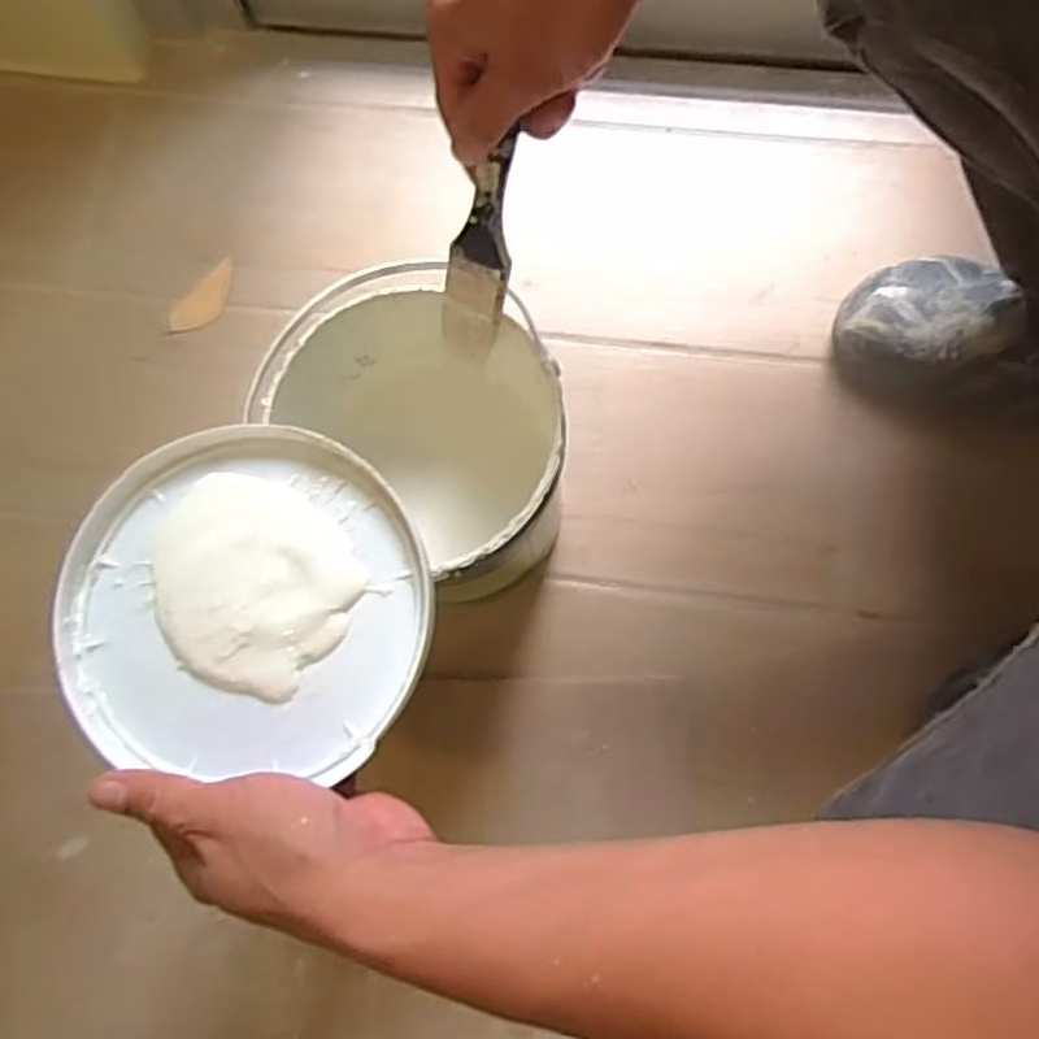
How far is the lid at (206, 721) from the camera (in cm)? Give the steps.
Opposite edges: (53, 605), (434, 605)
Actual span: about 17.9 cm
Span in pixels = 434 - 53 = 381 px
Focal length: about 840 px
Depth = focal length * actual span / span in pixels = 840 * 17.9 / 381 = 39.5 cm
